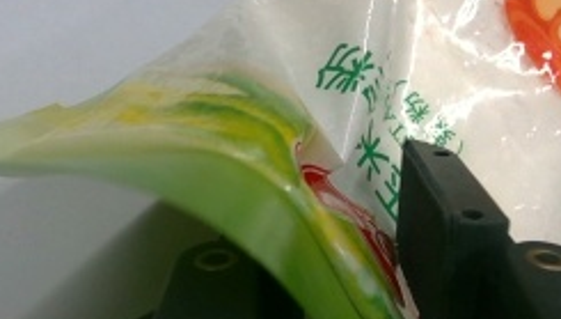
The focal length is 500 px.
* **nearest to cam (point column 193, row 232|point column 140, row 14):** Point column 193, row 232
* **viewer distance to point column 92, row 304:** 0.116 metres
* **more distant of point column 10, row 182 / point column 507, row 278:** Point column 10, row 182
